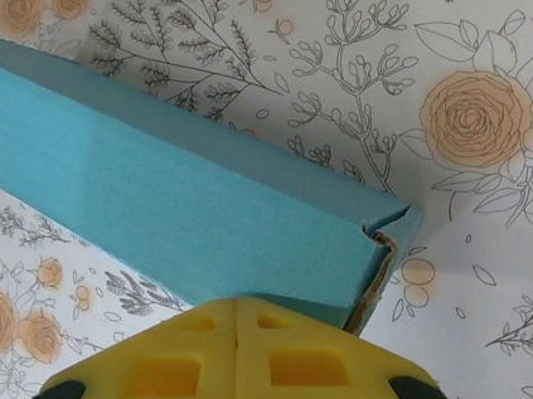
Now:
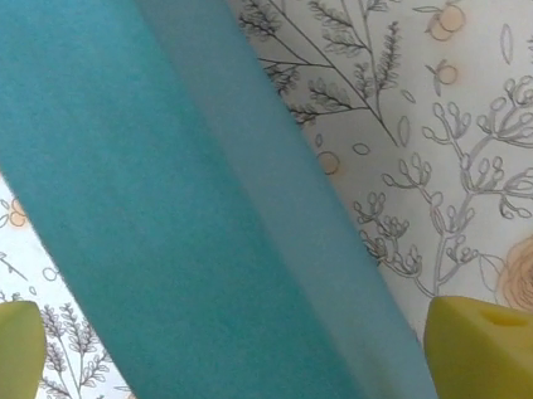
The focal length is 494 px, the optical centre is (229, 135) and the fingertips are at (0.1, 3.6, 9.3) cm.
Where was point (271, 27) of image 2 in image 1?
[165, 75]
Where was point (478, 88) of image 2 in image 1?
[310, 21]
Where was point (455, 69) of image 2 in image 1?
[288, 20]
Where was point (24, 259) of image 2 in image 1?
[100, 334]
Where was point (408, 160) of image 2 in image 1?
[298, 100]
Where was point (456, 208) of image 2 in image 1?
[355, 111]
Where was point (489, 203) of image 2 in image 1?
[376, 92]
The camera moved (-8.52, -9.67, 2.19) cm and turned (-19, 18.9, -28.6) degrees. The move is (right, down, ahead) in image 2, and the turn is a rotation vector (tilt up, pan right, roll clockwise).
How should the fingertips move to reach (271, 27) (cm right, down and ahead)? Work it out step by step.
In image 1: (165, 75)
Lens distortion: small
With the camera's turn undone = (165, 75) rotated by (19, -18.9, 28.6) degrees = (66, -191)
Shift in y = -191 - 27 = -218 px
Pixels from centre = -191 - 135 = -326 px
Depth = (focal length · move down - pixels from centre · move ahead) / shift = (494 · (-9.67) - (-326) · 2.19) / (-218) = (-4776.98 - (-713.94)) / (-218) = -4063.04 / (-218) = 18.6 cm
Right of the camera = (x - centre x) · depth / focal length = (271 - 229) · 18.6 / 494 = 1.6 cm
Down from the camera = (y - centre y) · depth / focal length = (27 - 135) · 18.6 / 494 = -4.1 cm
From the fingertips = (right, down, depth) - fingertips = (1.6, -4.1, 18.6) - (0.1, 3.6, 9.3) = (1.5, -7.7, 9.3) cm
Between the fingers? no
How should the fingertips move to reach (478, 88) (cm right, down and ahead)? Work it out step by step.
In image 1: (310, 21)
Lens distortion: small
With the camera's turn undone = (310, 21) rotated by (19, -18.9, 28.6) degrees = (245, -143)
Shift in x = 245 - 478 = -233 px
Pixels from centre = 245 - 229 = 16 px
Depth = (focal length · move right - pixels from centre · move ahead) / shift = (494 · (-8.52) - 16 · 2.19) / (-233) = (-4208.88 - 35.04) / (-233) = -4243.92 / (-233) = 18.2 cm
Right of the camera = (x - centre x) · depth / focal length = (478 - 229) · 18.2 / 494 = 9.2 cm
Down from the camera = (y - centre y) · depth / focal length = (88 - 135) · 18.2 / 494 = -1.7 cm
From the fingertips = (right, down, depth) - fingertips = (9.2, -1.7, 18.2) - (0.1, 3.6, 9.3) = (9.1, -5.3, 8.9) cm
Between the fingers? no
